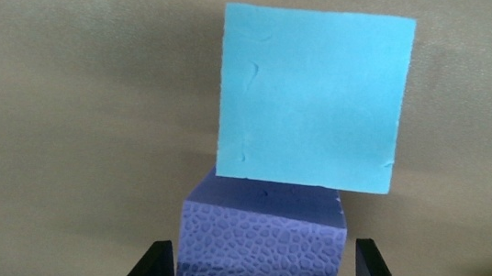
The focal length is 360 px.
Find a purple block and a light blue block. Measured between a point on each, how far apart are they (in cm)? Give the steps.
Purple block: at (262, 243), depth ≈ 12.8 cm
Light blue block: at (315, 80), depth ≈ 11.7 cm
Offset in the image plane ≈ 6.0 cm
Depth offset = 12.8 - 11.7 = 1.1 cm
Straight-line distance = √(offset in the image plane² + depth offset²) = √(6.0² + 1.1²) = 6.1 cm
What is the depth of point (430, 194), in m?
0.181
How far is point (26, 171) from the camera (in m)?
0.192
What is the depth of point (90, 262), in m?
0.200
